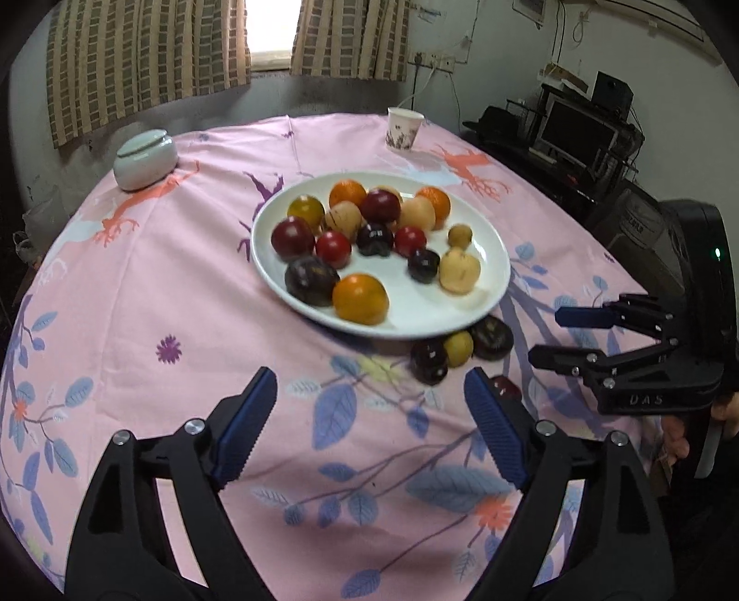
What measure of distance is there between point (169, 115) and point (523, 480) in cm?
132.5

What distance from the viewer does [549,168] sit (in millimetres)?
890

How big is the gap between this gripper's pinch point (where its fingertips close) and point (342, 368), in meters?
0.072

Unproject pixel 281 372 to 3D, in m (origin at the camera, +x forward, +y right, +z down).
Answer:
(0.190, -0.063, 0.056)

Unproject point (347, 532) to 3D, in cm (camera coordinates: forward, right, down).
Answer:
(11.8, -1.2, 13.6)

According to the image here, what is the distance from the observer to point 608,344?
0.228 m

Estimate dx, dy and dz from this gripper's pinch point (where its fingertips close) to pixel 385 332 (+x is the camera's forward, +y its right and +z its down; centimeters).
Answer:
(5.4, 1.1, -0.9)

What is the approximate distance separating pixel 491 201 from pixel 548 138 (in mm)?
1310

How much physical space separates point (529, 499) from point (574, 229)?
1.620ft

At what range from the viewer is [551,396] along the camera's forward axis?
0.637ft

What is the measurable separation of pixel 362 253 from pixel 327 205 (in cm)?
8.9

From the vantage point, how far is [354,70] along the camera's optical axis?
793 millimetres

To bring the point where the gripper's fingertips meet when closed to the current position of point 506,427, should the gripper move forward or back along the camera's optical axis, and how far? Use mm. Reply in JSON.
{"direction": "back", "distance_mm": 55}

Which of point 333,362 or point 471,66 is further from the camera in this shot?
point 471,66

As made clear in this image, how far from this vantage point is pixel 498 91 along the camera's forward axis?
1.116 meters

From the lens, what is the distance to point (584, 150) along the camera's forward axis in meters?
1.001

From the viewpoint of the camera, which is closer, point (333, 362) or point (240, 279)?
point (333, 362)

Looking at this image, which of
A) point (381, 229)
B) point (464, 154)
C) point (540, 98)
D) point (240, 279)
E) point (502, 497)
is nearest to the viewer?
point (502, 497)

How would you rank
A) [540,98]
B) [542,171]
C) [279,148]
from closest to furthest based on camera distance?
[279,148]
[542,171]
[540,98]

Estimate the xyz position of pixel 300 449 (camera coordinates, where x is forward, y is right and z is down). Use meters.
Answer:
(0.154, -0.043, 0.097)

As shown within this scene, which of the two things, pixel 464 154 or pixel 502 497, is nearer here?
pixel 502 497

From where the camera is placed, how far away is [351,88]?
97.4cm

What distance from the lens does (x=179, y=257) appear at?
25.6 centimetres

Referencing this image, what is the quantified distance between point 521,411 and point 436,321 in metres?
0.149

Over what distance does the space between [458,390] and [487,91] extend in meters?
1.563

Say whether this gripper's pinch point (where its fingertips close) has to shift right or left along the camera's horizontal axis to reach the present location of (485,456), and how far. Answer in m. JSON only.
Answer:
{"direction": "right", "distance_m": 0.079}

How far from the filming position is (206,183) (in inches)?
14.47
